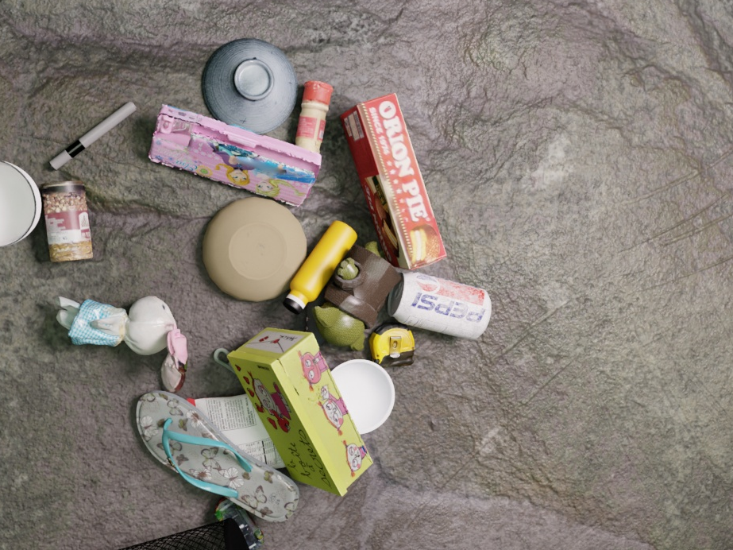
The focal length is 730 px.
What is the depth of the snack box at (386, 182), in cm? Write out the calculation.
Edge pixels: (366, 100), (420, 266)
Real span ≈ 24.6 cm
Span in pixels = sqrt((420 - 366)^2 + (266 - 100)^2) = 175 px
Depth = focal length * real span / span in pixels = 730 * 24.6 / 175 = 102.6 cm
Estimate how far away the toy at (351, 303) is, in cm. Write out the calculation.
Edge pixels: (376, 242), (324, 340)
Real span ≈ 15.5 cm
Span in pixels = sqrt((376 - 324)^2 + (340 - 242)^2) = 111 px
Depth = focal length * real span / span in pixels = 730 * 15.5 / 111 = 101.9 cm
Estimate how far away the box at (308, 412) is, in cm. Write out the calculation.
Edge pixels: (260, 331), (346, 491)
Real span ≈ 25.0 cm
Span in pixels = sqrt((346 - 260)^2 + (491 - 331)^2) = 182 px
Depth = focal length * real span / span in pixels = 730 * 25.0 / 182 = 100.3 cm
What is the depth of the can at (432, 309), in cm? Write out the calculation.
Edge pixels: (390, 293), (489, 320)
Real span ≈ 15.2 cm
Span in pixels = sqrt((489 - 390)^2 + (320 - 293)^2) = 103 px
Depth = focal length * real span / span in pixels = 730 * 15.2 / 103 = 107.7 cm
